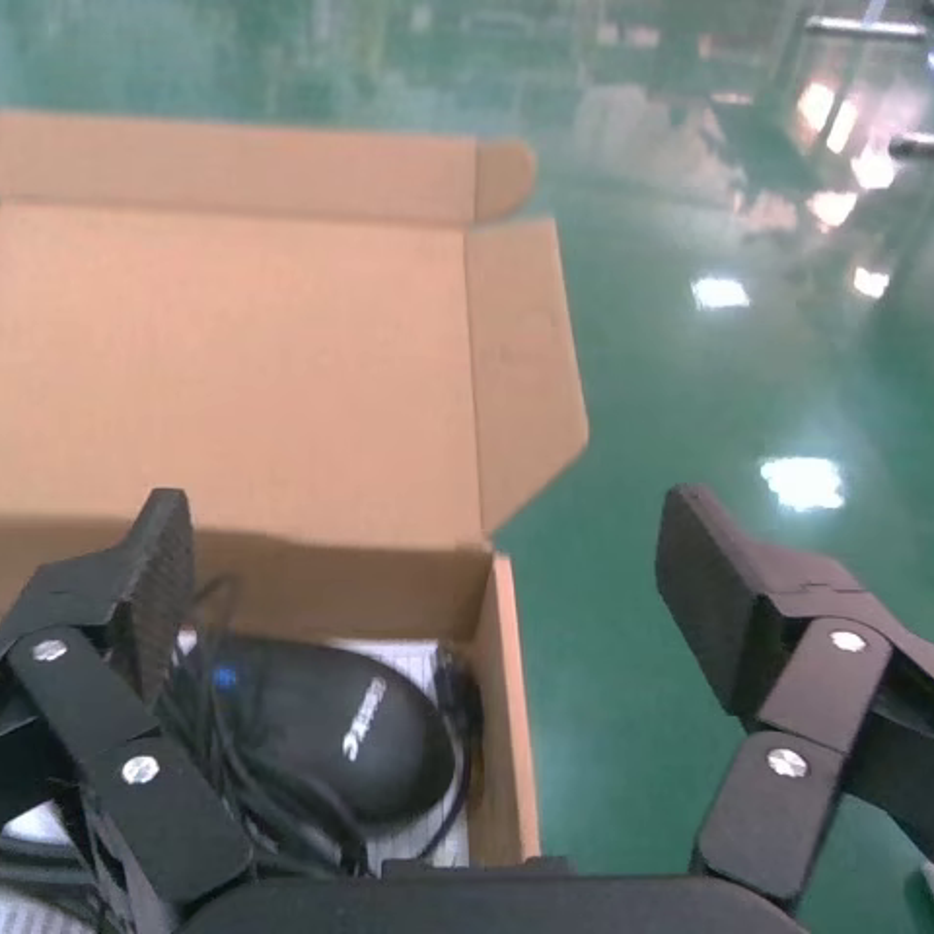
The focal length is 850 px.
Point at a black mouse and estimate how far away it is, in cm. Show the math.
Position in the image: (325, 711)
Edges: (220, 641), (446, 790)
Apparent span = sqrt((446 - 220)^2 + (790 - 641)^2) = 271 px
Real span: about 9.2 cm
Depth = focal length * real span / apparent span = 850 * 9.2 / 271 = 28.9 cm
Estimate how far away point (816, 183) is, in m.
0.602
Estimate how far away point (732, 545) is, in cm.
12.9
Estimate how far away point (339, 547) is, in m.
0.281
